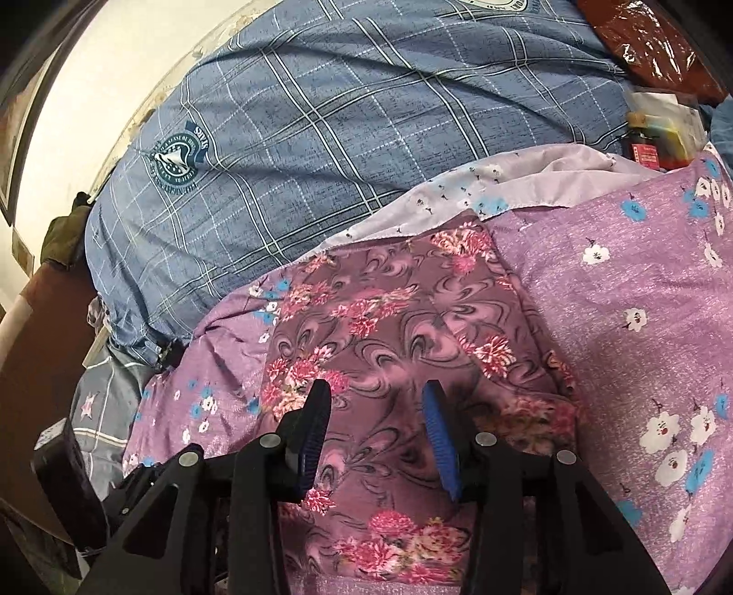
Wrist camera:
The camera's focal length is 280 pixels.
Input: Is the point at x=601, y=204 more than 7.1cm from where the picture was taken? Reply YES or NO.
Output: YES
Input: What's the distance to the point at x=600, y=285 from the camera position in centimeters? Digits only.
Output: 14.8
Input: In terms of distance to the camera, which is greater: the point at x=529, y=410 or the point at x=574, y=292?
Output: point at x=574, y=292
Input: How far does the point at x=507, y=118 lie from the point of view of this shot in centimeters? Digits only.
Output: 25.5
Input: Camera distance of the point at x=375, y=444 in centimeters? Digits only.
Output: 14.7
Input: Estimate how far from the lens the point at x=464, y=239 is. Measure in centimeters. Digits only.
Output: 23.7
